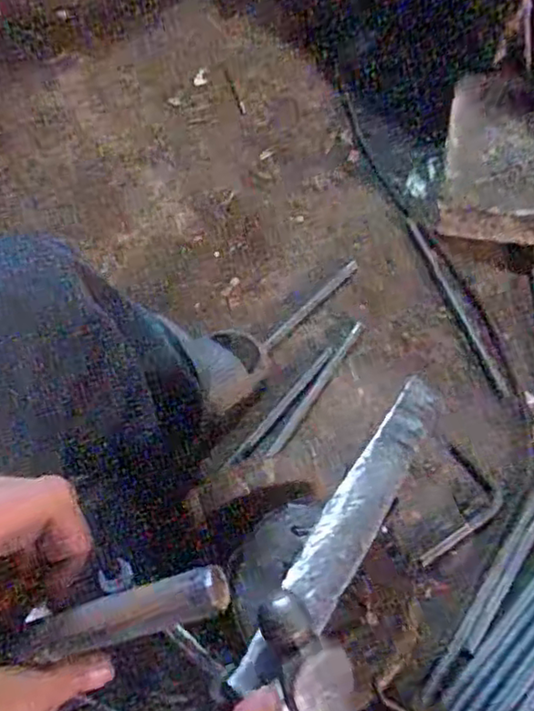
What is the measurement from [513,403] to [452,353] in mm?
120

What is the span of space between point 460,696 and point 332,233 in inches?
28.70

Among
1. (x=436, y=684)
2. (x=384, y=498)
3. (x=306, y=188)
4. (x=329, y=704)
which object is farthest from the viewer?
(x=306, y=188)

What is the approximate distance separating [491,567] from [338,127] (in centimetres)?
80.5

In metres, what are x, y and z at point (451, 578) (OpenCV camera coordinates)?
(0.239, 0.288, 0.811)

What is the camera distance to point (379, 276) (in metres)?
1.071

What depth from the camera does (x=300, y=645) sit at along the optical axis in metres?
0.408

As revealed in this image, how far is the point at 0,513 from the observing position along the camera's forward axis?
0.663 ft

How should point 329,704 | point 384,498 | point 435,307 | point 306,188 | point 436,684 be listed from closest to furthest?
point 329,704 < point 384,498 < point 436,684 < point 435,307 < point 306,188

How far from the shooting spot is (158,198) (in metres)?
1.170

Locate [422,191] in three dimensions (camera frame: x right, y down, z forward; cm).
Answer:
(26.6, -28.0, 112.7)

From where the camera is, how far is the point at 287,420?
919mm

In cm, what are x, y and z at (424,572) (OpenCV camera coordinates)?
(20.5, 28.3, 81.8)

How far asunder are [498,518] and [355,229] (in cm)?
52.7

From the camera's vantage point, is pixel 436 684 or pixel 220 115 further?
pixel 220 115

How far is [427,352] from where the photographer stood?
1008mm

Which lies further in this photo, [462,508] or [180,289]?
[180,289]

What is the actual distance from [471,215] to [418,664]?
0.694m

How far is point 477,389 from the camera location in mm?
979

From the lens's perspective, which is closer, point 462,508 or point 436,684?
point 436,684

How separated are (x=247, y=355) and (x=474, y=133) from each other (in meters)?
0.544

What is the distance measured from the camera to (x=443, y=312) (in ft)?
3.416

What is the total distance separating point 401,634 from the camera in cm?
63.2
